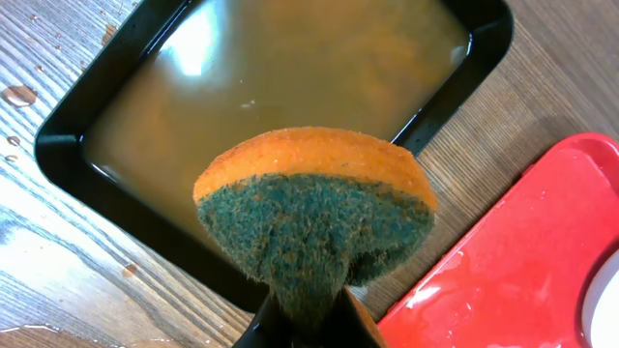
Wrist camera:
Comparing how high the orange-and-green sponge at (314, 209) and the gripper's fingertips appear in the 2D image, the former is higher.
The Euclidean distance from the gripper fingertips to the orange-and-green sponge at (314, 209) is 0.04 m.
